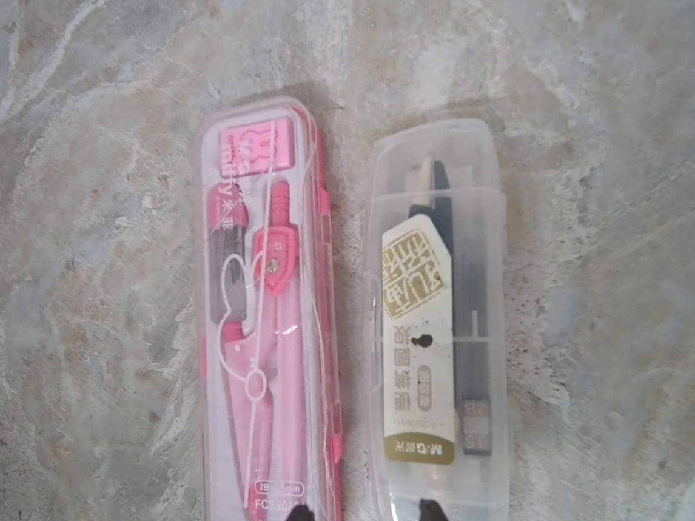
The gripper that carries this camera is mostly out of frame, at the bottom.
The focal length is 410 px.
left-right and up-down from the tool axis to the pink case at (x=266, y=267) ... 1 inch left and 1 inch up
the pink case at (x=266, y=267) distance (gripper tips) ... 4 inches
